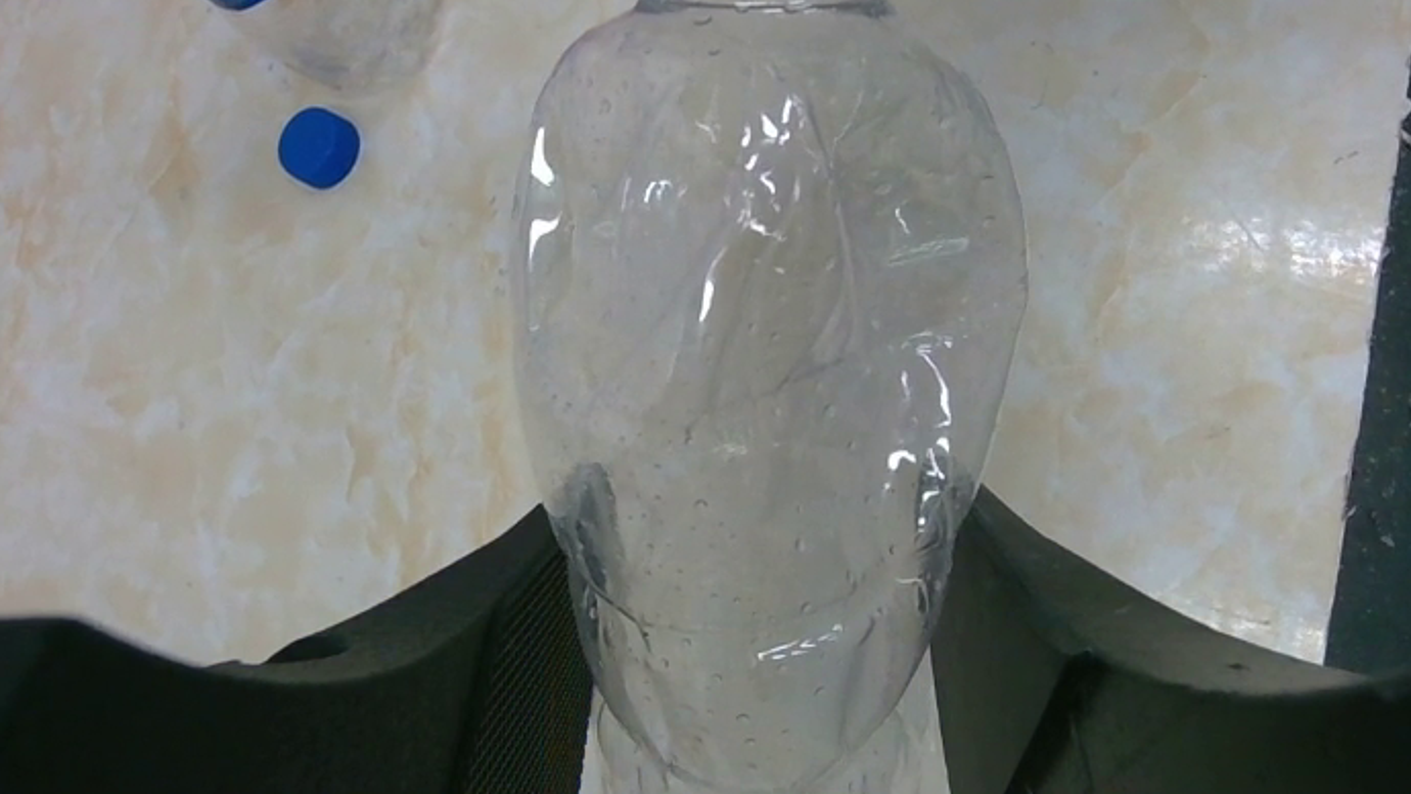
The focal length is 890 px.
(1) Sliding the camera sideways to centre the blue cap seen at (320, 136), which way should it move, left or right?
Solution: left
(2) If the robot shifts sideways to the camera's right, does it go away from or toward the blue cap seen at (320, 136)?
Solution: away from
